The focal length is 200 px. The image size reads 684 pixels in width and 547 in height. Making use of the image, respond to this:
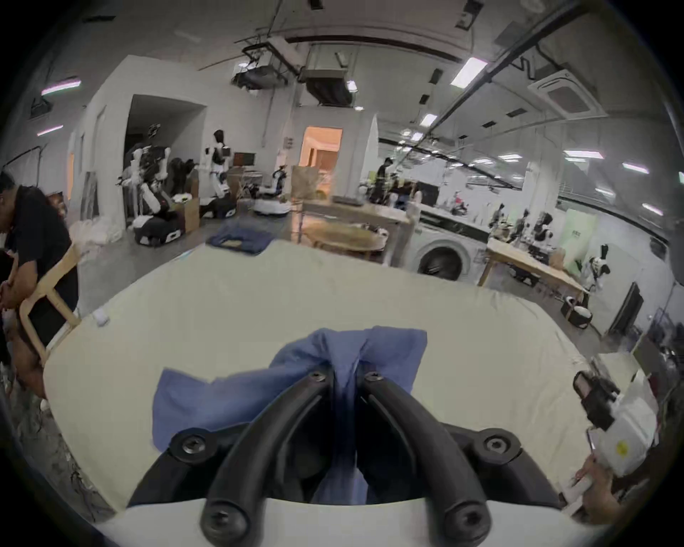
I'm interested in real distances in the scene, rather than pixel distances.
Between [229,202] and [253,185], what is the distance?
2.467ft

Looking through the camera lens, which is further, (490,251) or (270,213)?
(270,213)

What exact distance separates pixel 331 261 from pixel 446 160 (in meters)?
8.04

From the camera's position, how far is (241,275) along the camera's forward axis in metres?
0.63

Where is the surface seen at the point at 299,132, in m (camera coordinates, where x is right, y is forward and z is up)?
(-1.302, 5.151, 4.343)

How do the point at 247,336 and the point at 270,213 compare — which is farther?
the point at 270,213

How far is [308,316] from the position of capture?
53.3 cm

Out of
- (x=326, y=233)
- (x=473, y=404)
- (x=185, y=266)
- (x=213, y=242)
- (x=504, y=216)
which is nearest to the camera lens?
(x=473, y=404)

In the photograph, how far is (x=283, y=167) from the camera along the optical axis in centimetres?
335.7

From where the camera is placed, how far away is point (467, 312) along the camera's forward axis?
70.0cm

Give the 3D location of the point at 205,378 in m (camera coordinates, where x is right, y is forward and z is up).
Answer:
(-0.263, 0.300, -0.200)

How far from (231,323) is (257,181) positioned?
4.33m

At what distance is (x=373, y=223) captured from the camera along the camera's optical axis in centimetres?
147.4

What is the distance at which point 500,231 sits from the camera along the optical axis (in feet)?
16.69

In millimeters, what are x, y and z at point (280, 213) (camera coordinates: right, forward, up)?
(-1148, 3576, 1141)

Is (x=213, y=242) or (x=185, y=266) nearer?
(x=185, y=266)

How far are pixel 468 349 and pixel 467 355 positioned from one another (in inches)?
1.17

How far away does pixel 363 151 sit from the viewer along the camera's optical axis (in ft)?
17.42

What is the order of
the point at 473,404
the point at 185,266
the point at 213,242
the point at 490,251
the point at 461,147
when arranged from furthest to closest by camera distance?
the point at 461,147, the point at 490,251, the point at 213,242, the point at 185,266, the point at 473,404

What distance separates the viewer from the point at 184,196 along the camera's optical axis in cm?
217.9

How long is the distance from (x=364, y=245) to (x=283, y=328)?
126.5 centimetres

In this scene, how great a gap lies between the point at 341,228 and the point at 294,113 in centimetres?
537.4

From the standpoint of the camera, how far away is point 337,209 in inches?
56.18
